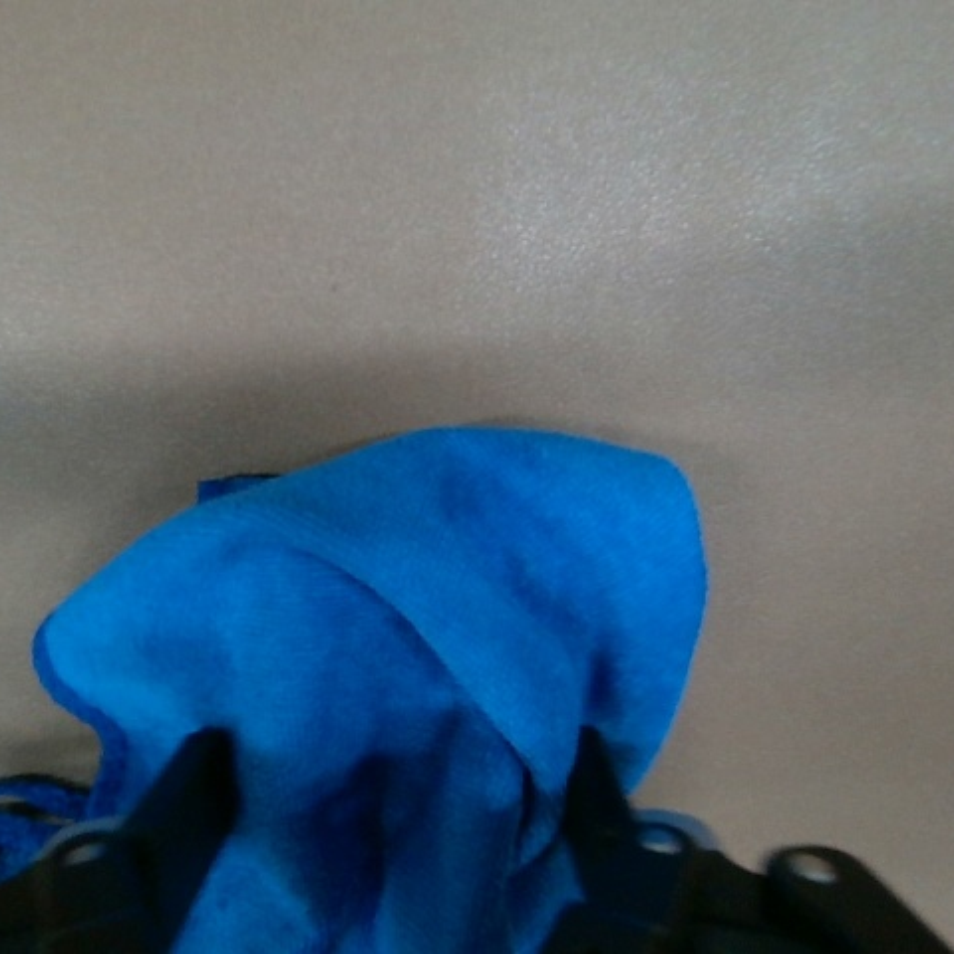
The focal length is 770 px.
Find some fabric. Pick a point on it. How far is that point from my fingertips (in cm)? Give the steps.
Where the fingertips would meet: pixel (393, 760), depth ≈ 16.4 cm
Fabric: pixel (406, 617), depth ≈ 12.6 cm
Forward = object depth - fingertip depth = 12.6 - 16.4 = -3.8 cm
Right of the fingertips ≈ 0.5 cm
Down from the fingertips ≈ -3.7 cm
Straight-line distance = sqrt(forward^2 + right^2 + down^2) = sqrt((-3.8)^2 + 0.5^2 + (-3.7)^2) = 5.3 cm
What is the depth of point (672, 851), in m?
0.11
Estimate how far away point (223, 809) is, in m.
0.14
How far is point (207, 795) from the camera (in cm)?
14.0
